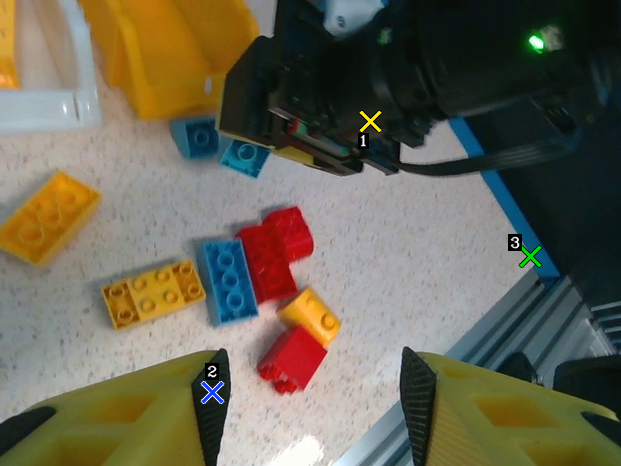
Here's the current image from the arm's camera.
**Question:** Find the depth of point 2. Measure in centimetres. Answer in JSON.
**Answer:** {"answer_cm": 8.0}

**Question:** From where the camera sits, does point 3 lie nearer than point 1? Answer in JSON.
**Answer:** {"answer": false}

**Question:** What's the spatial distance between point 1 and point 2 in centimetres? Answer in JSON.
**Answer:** {"answer_cm": 14.2}

